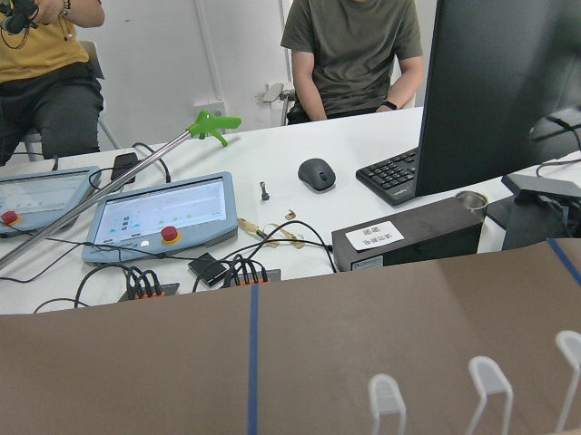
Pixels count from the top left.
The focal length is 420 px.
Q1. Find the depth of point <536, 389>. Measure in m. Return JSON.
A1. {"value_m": 0.409}

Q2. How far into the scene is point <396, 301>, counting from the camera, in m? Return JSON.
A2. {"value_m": 0.515}

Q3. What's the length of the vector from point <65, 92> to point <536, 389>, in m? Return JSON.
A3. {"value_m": 1.494}

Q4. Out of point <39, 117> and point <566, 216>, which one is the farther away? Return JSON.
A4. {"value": "point <39, 117>"}

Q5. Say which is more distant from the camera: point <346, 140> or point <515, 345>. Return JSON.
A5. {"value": "point <346, 140>"}

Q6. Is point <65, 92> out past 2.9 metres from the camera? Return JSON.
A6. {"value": false}

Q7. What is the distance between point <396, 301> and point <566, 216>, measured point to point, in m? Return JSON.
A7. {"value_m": 0.377}

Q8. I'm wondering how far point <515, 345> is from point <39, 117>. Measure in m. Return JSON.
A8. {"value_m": 1.435}

